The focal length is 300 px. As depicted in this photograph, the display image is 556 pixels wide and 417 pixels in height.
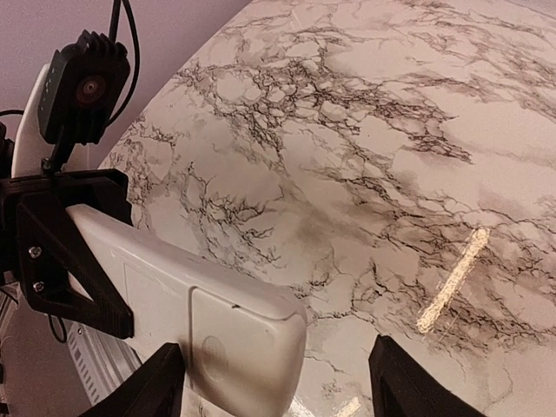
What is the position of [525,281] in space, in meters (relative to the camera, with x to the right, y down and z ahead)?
(0.203, 0.060, 0.175)

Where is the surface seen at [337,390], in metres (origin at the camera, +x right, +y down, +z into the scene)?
(0.054, 0.149, 0.208)

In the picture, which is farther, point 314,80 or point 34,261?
point 314,80

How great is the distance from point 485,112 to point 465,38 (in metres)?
0.132

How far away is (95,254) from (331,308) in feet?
0.632

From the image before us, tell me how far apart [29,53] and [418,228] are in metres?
0.666

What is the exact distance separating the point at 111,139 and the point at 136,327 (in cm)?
57.9

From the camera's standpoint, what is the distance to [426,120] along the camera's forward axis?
27.2 cm

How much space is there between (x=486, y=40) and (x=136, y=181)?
1.795 ft

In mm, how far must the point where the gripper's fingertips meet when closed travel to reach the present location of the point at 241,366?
18

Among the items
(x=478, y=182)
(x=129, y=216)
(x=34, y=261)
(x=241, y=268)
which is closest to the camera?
(x=34, y=261)

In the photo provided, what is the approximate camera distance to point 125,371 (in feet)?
0.992

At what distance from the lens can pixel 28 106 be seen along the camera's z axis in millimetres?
111

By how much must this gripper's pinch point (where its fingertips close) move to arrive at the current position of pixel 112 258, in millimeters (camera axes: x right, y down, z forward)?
(-64, -31, 10)

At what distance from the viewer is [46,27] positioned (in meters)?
0.377

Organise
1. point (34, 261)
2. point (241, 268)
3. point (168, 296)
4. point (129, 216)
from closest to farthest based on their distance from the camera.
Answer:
point (168, 296) → point (34, 261) → point (129, 216) → point (241, 268)

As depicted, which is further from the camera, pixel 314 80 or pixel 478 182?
pixel 314 80

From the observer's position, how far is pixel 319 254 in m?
0.267

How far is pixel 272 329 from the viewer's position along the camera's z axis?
74 mm

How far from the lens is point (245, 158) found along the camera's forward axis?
0.356 metres

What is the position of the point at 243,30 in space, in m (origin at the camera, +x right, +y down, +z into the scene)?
(-0.054, -0.339, 0.511)

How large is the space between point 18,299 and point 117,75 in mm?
714

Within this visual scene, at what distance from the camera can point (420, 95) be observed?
0.943 feet

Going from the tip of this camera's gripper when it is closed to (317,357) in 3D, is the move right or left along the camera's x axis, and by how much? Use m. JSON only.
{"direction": "right", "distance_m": 0.036}

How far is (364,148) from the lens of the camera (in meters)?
0.292

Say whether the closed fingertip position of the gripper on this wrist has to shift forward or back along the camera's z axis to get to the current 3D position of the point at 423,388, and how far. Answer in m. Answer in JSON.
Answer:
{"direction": "back", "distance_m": 0.034}

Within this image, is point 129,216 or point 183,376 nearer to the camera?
point 183,376
